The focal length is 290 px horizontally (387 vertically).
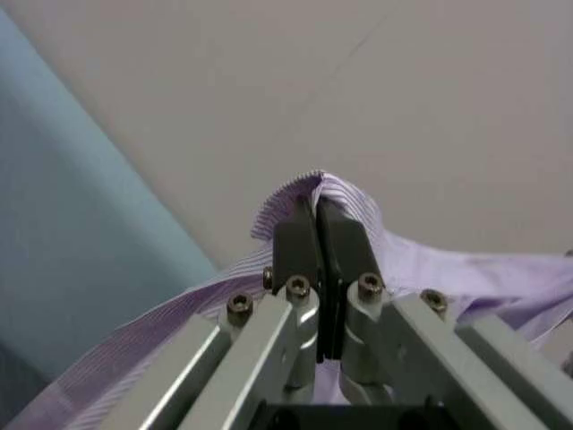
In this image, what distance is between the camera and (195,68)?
656 mm

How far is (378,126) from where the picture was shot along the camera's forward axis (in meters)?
0.71

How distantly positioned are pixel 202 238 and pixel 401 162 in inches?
21.32

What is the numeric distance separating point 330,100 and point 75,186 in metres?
0.58

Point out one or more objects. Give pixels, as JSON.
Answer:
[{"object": "shirt", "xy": [358, 202]}]

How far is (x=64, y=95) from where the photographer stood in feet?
2.00

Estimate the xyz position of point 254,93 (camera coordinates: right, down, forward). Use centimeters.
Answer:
(-6.9, -21.6, 67.7)

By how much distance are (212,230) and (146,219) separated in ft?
0.56

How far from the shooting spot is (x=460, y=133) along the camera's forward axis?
727 millimetres

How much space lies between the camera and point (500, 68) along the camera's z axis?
68.5cm

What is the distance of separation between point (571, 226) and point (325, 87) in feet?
2.45

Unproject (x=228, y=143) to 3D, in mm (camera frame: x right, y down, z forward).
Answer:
(-136, -134, 711)

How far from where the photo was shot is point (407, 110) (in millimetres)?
705

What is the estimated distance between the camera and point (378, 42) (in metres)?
0.66

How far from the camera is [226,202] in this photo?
0.75 metres
